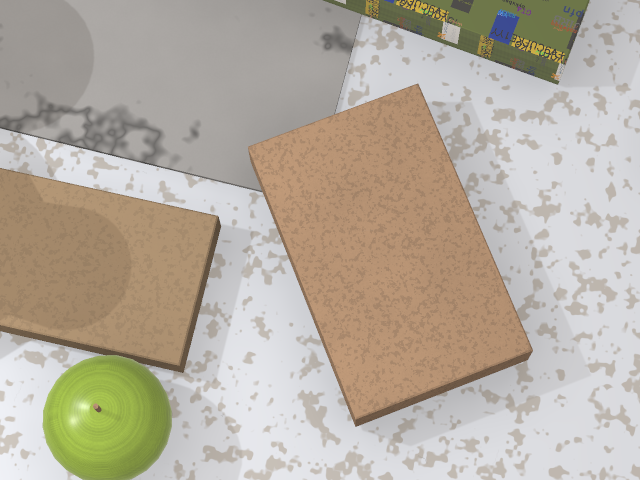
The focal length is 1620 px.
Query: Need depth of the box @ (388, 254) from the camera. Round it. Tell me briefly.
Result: About 81 centimeters.
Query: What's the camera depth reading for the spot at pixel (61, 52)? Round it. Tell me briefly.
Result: I'd estimate 87 centimeters.
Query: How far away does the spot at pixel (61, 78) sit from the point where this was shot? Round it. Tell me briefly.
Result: Around 86 centimeters.
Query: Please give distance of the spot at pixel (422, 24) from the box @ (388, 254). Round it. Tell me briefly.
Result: About 13 centimeters apart.
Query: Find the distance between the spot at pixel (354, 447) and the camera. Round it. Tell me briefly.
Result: Roughly 81 centimeters.
